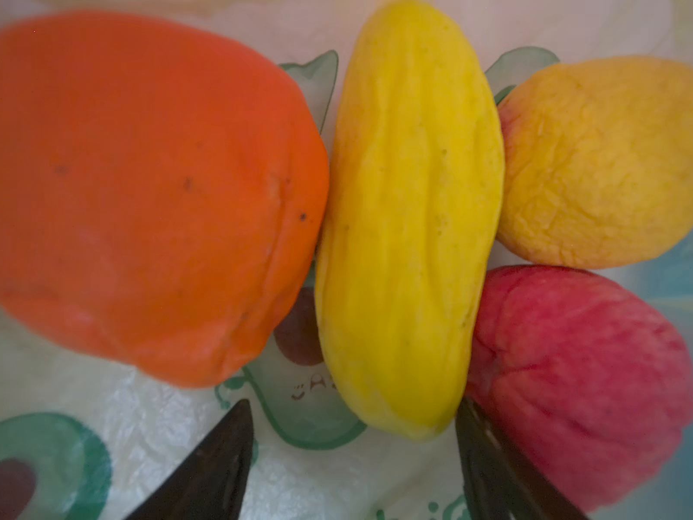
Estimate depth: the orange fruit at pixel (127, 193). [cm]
5.3 cm
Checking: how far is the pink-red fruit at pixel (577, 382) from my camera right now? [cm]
7.3 cm
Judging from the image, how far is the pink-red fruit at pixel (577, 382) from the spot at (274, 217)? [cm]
8.3 cm
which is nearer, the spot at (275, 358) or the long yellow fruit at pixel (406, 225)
the long yellow fruit at pixel (406, 225)
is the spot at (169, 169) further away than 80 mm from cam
no
